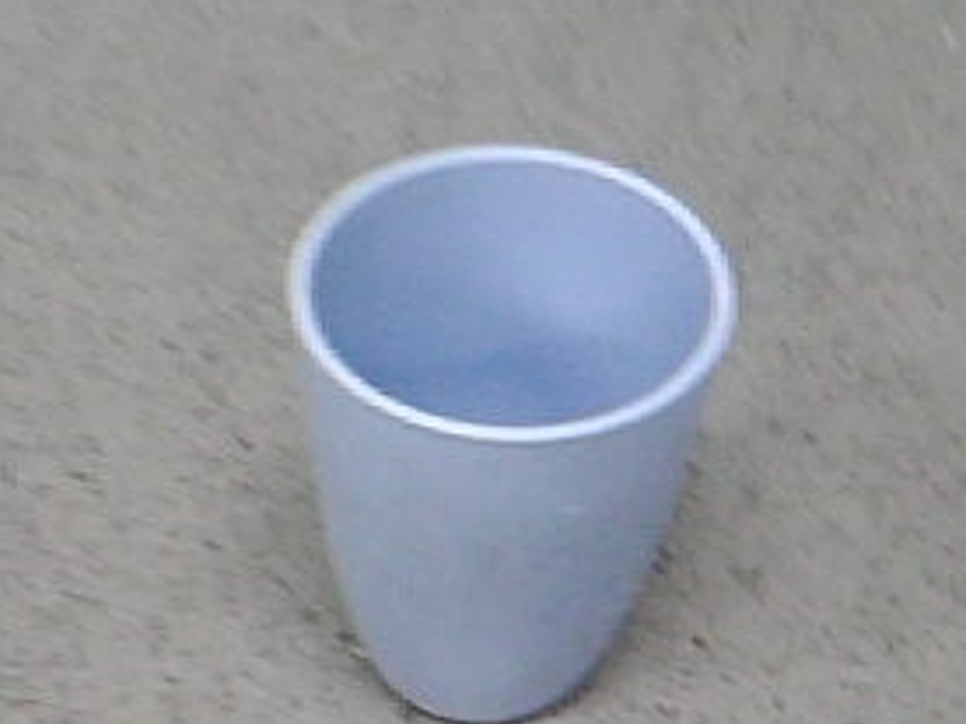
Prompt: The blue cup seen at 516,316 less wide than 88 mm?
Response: yes

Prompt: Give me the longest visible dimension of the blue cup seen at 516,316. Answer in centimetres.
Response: It's about 11 cm long.

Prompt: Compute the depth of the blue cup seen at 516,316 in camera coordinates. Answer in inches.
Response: About 14 in from the camera.

